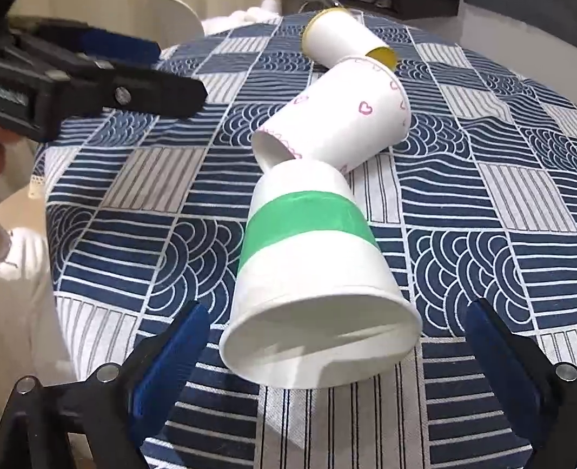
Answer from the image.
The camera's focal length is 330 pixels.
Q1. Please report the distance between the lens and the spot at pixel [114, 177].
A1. around 249mm

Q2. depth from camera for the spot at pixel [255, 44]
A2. around 428mm

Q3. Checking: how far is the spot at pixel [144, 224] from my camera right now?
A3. around 212mm

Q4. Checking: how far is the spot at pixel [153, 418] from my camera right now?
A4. around 75mm

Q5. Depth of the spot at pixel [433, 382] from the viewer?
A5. around 136mm

